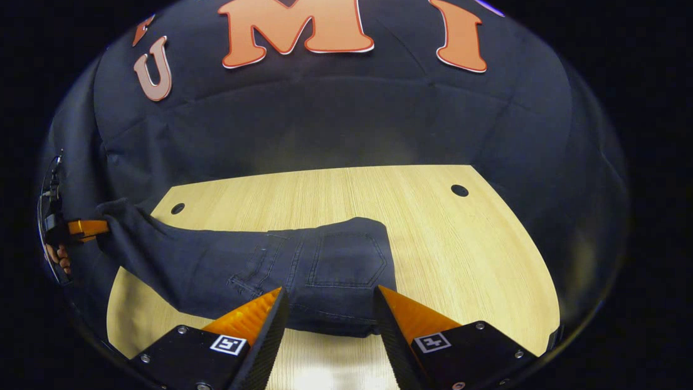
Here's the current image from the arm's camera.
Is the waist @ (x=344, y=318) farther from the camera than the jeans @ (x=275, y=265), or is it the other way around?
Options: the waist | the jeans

the jeans

